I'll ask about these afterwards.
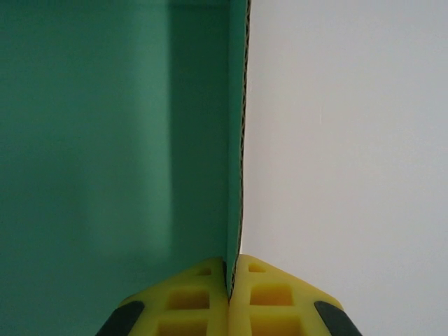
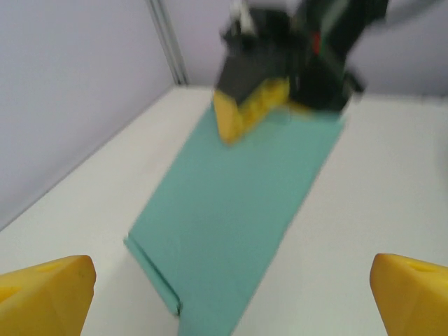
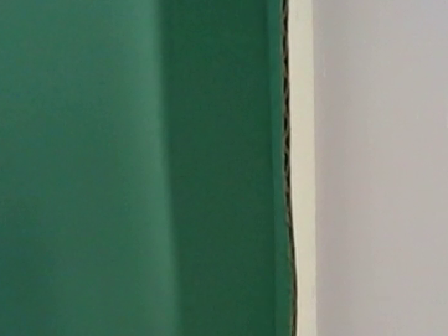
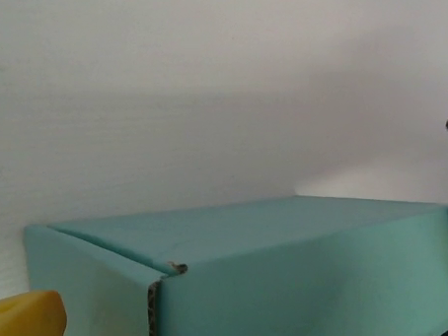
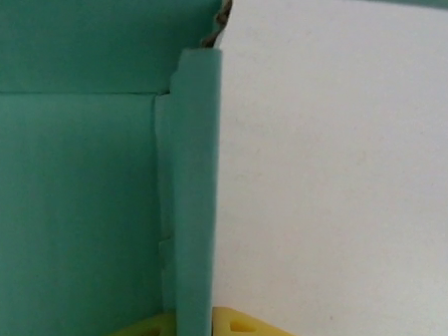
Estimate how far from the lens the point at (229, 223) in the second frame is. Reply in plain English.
The point at (229, 223) in the second frame sits about 18.2 cm away.

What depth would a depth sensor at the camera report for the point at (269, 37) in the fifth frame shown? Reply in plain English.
9.2 cm or so.

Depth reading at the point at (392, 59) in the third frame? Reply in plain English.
It's 40.5 cm away.

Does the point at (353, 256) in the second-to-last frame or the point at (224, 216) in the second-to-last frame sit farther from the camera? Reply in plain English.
The point at (224, 216) in the second-to-last frame.

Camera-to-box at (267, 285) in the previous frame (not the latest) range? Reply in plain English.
Approximately 8.9 cm.

